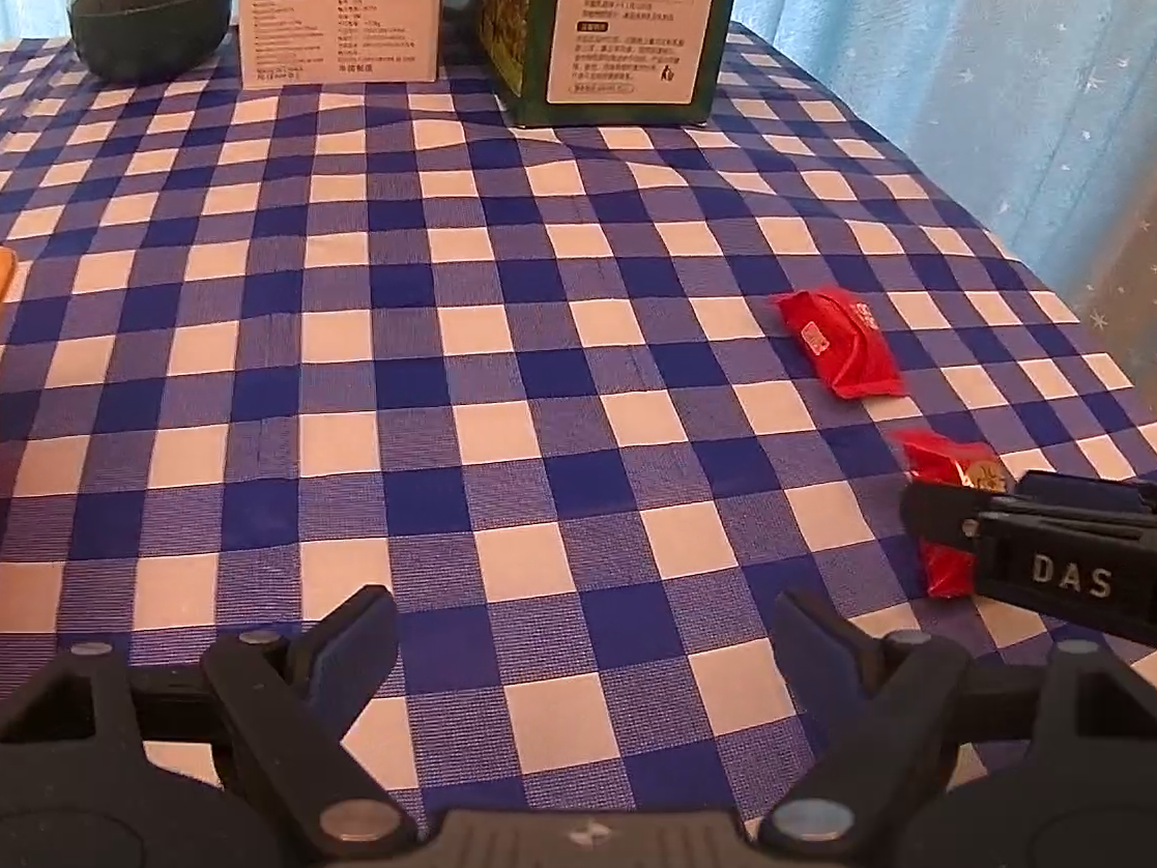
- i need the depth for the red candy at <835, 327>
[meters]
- About 0.321 m.
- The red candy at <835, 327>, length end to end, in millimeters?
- About 52 mm.
